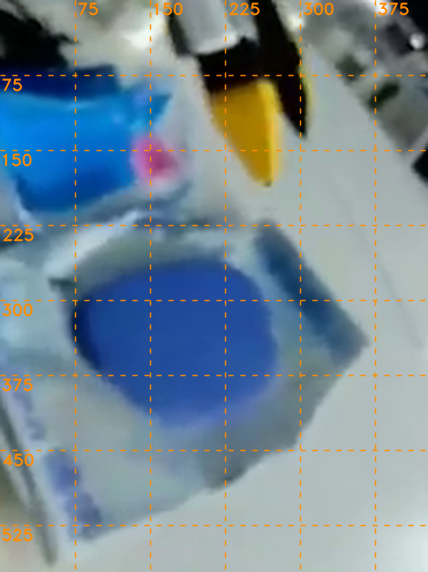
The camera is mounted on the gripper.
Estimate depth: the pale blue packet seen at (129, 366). Approximately 6.3 inches
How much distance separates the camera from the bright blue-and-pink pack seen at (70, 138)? Approximately 7.7 inches
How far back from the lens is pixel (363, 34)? Approximately 130.2 inches
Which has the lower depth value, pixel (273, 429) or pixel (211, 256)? Pixel (273, 429)
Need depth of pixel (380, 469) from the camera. Approximately 10.3 inches
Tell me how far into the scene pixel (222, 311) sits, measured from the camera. Approximately 8.2 inches
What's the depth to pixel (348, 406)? Approximately 10.7 inches
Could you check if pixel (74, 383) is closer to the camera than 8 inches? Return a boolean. True
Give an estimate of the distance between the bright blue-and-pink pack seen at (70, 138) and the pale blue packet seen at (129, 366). Approximately 4.4 inches
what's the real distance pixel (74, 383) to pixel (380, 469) Approximately 8.5 inches
